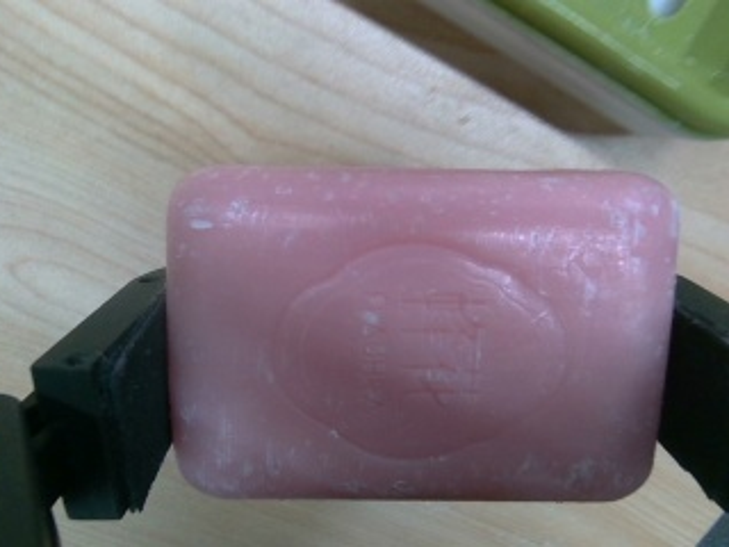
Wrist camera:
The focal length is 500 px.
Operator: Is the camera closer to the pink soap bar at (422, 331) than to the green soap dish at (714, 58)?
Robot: yes
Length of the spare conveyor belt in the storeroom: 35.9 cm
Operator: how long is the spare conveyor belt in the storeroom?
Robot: The spare conveyor belt is 35.9 cm long.
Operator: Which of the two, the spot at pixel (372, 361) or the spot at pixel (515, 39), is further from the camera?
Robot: The spot at pixel (515, 39) is deeper.
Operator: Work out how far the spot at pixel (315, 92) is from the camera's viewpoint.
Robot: Looks like 131 mm.
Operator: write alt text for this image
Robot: A pink bar of soap held between black gripper fingers above a light wood surface.
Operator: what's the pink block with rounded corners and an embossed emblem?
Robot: a bar of soap
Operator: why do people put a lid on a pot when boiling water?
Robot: A lid traps heat and steam, so the water boils faster.
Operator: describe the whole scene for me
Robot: A pink bar of soap with an embossed emblem sits between two black gripper fingers. Below it is a light wood-grain surface, and part of a green and white plastic object shows in the top right corner.
